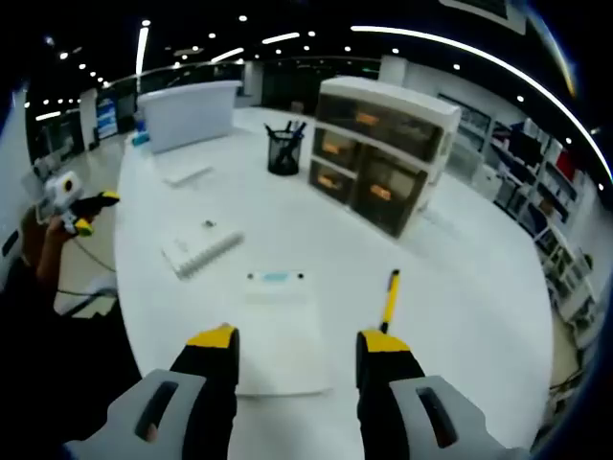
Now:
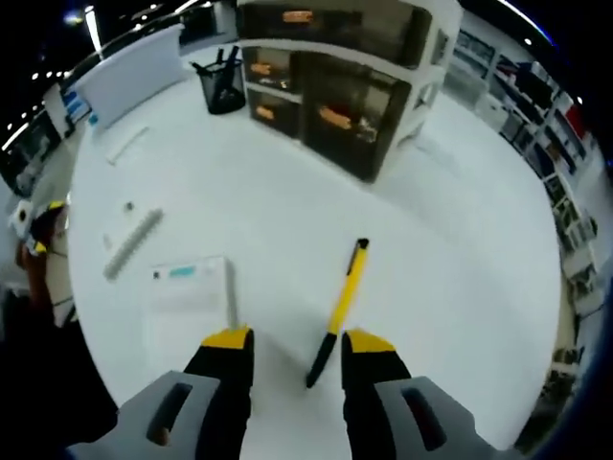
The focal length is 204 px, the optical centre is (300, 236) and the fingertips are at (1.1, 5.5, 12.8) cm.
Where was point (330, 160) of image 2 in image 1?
[370, 221]
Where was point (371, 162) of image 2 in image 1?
[397, 225]
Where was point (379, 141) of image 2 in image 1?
[404, 211]
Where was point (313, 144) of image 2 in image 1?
[359, 209]
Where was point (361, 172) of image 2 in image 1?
[391, 231]
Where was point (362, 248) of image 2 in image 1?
[396, 275]
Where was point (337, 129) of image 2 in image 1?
[381, 200]
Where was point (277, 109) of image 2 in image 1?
[335, 180]
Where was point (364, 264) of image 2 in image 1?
[398, 288]
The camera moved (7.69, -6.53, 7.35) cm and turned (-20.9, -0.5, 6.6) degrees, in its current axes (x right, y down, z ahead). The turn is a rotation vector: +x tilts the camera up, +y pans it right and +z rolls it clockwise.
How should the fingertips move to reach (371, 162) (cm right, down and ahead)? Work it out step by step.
In image 1: (397, 225)
Lens distortion: too large to triangulate
Depth by eye ≈ 18.9 cm
Right of the camera ≈ 7.2 cm
Down from the camera ≈ -7.6 cm
Offset = (right, down, depth) − fingertips = (7.2, -7.6, 18.9) − (1.1, 5.5, 12.8) = (6.1, -13.1, 6.1) cm
Between the fingers? no
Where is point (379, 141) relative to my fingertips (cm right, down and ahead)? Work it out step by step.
In image 1: (404, 211)
Lens distortion: too large to triangulate
Depth by eye ≈ 16.4 cm
Right of the camera ≈ 7.4 cm
Down from the camera ≈ -8.9 cm
Offset = (right, down, depth) − fingertips = (7.4, -8.9, 16.4) − (1.1, 5.5, 12.8) = (6.3, -14.4, 3.6) cm
Between the fingers? no
